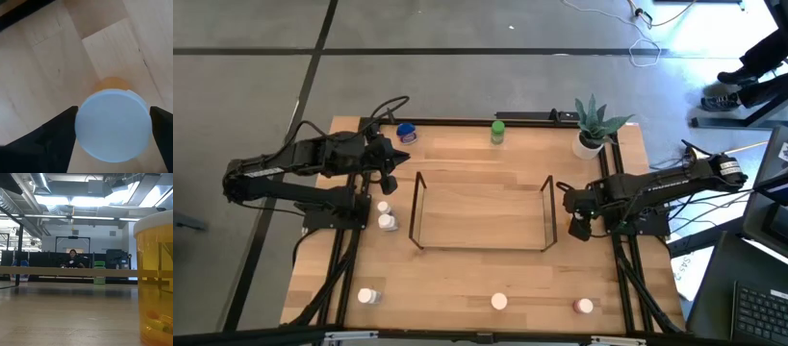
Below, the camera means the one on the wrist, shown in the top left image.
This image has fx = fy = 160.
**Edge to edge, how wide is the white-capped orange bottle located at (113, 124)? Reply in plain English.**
Edge to edge, the white-capped orange bottle located at (113, 124) spans 1.8 inches.

